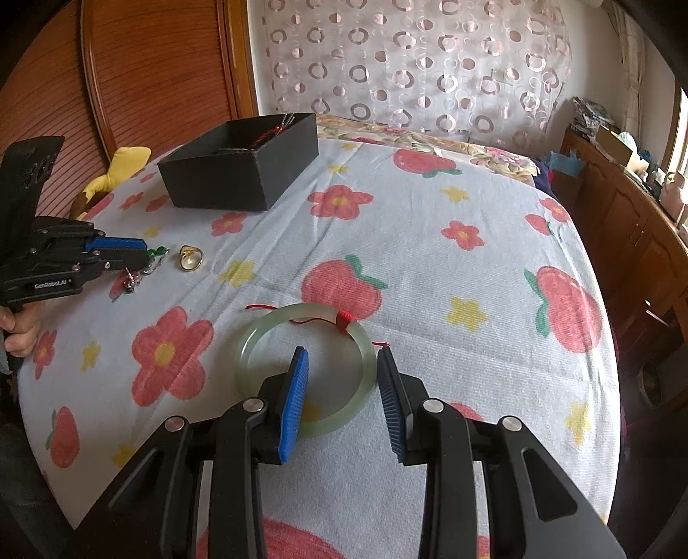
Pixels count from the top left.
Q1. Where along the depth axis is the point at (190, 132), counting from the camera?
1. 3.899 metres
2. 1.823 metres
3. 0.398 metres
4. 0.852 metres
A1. 4

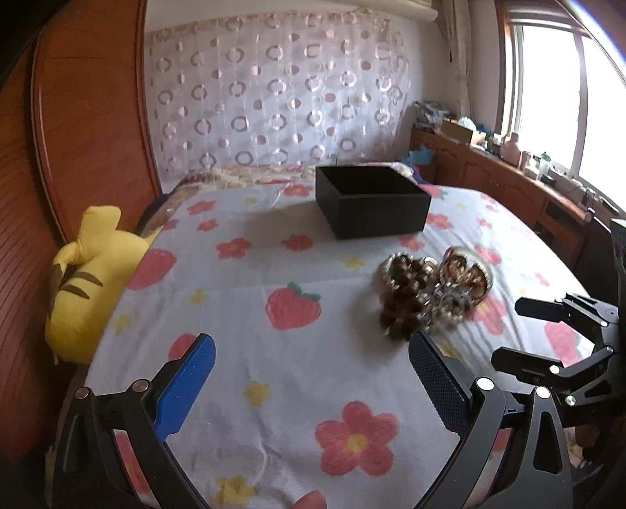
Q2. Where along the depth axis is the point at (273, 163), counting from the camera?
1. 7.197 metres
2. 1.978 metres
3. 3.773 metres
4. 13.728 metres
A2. 2

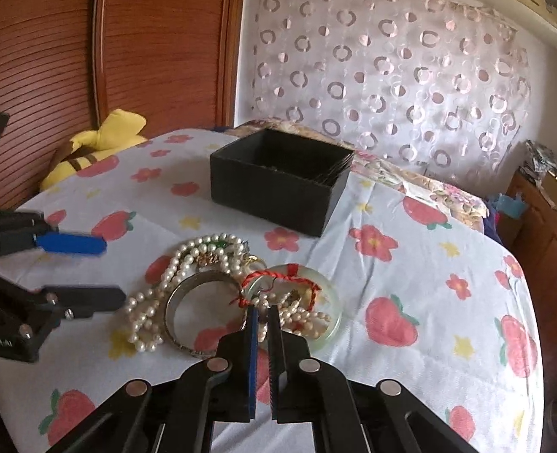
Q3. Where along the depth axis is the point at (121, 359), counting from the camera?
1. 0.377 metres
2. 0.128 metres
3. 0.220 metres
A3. 2

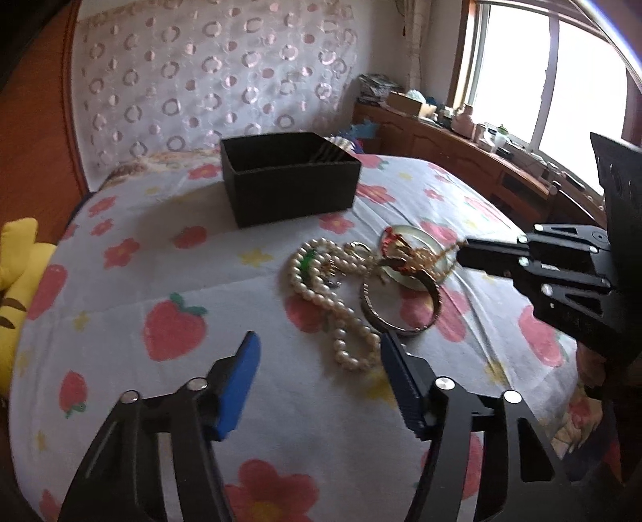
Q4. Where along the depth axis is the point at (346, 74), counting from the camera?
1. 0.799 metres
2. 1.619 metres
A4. 2

